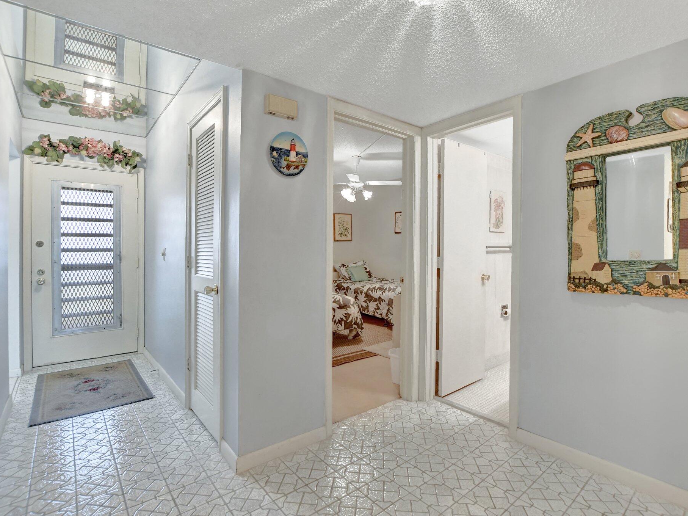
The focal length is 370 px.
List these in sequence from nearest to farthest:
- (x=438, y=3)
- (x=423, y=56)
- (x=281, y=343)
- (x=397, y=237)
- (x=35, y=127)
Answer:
(x=438, y=3) → (x=423, y=56) → (x=281, y=343) → (x=35, y=127) → (x=397, y=237)

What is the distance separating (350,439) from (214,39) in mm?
2313

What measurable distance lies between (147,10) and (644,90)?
7.47ft

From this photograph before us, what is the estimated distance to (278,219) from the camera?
2094mm

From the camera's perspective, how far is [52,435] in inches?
93.3

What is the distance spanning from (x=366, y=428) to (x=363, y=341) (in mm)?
2284

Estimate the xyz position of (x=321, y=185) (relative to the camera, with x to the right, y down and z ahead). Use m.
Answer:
(-0.14, -0.45, 2.28)

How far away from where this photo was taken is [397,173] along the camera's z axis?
5.49 m

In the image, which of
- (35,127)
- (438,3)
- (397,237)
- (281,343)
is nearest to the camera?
(438,3)

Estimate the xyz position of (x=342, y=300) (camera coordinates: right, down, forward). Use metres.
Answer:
(-0.02, 0.54, 4.71)

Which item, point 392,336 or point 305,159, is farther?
point 392,336

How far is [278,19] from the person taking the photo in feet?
5.12

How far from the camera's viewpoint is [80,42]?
2.72 meters

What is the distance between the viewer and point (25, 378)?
3.35 metres

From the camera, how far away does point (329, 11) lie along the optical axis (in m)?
1.49

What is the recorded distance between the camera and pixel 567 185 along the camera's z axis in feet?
6.60

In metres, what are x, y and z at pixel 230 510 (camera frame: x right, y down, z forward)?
(-0.51, 1.15, 1.68)

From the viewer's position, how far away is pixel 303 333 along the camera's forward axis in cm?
223

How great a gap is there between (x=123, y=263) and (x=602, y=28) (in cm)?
439

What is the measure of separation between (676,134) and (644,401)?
1264mm

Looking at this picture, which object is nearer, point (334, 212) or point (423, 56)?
point (423, 56)

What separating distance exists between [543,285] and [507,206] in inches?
74.9

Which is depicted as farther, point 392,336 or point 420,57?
point 392,336
